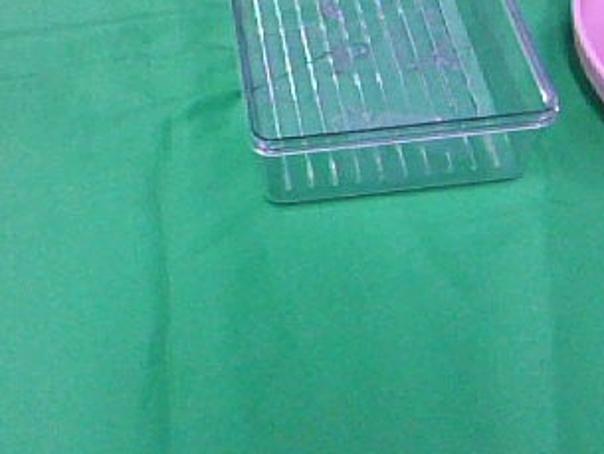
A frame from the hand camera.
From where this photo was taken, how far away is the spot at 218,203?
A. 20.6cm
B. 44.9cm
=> B.
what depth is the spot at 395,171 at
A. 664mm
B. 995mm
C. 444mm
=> C.
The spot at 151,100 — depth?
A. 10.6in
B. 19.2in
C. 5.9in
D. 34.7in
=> B.
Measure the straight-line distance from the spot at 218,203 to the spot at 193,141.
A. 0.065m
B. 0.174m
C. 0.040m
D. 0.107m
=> C.
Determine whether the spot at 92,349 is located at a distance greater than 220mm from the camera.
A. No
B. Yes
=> B.
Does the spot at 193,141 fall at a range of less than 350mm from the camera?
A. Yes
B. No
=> B.
